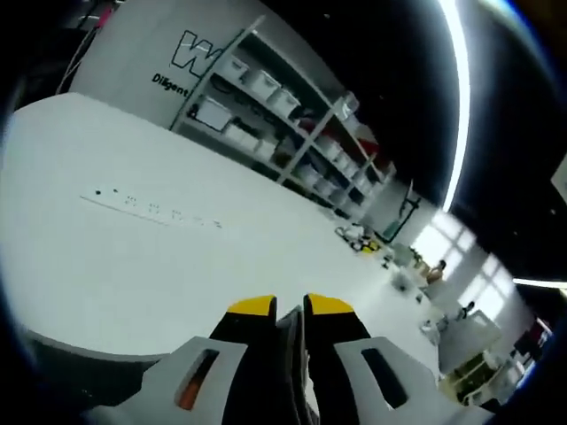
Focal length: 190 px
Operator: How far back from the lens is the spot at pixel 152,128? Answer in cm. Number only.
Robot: 51.9
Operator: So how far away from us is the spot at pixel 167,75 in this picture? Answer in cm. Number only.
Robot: 141.5
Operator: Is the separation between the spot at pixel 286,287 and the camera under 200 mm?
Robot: no
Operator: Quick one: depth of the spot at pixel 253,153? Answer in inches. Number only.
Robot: 85.9
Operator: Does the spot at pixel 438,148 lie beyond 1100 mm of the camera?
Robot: yes
